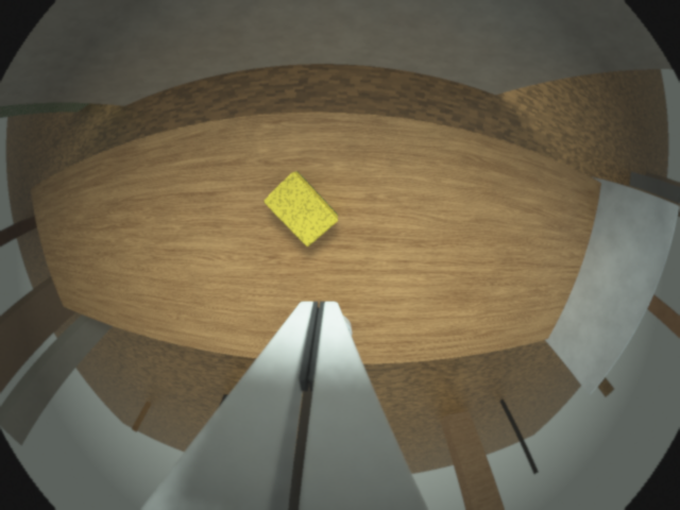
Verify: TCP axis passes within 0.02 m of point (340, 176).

no

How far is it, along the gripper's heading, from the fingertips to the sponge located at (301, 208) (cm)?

Close to 26.3 cm.

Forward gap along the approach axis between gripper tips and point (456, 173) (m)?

0.304 m in the pointing direction.

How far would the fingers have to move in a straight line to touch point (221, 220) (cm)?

36.6 cm from the fingertips.

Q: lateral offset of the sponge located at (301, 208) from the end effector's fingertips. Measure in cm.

Should be 5.1 cm to the left.

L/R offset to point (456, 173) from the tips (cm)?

About 20.9 cm to the right, I think.

